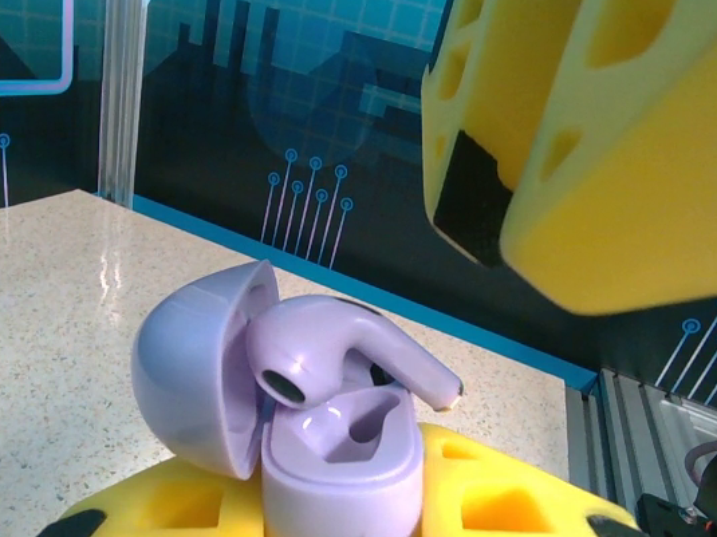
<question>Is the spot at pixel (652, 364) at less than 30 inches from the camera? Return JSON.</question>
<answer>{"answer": true}</answer>
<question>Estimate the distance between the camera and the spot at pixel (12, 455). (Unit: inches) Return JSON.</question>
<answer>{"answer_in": 13.1}</answer>
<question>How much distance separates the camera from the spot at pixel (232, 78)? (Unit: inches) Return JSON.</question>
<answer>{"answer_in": 27.1}</answer>
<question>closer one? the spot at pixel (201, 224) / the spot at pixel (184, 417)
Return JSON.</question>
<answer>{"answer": "spot at pixel (184, 417)"}</answer>
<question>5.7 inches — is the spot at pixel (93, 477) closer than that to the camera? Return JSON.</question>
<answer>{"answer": false}</answer>
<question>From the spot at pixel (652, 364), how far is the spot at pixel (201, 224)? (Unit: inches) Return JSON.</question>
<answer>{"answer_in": 24.6}</answer>
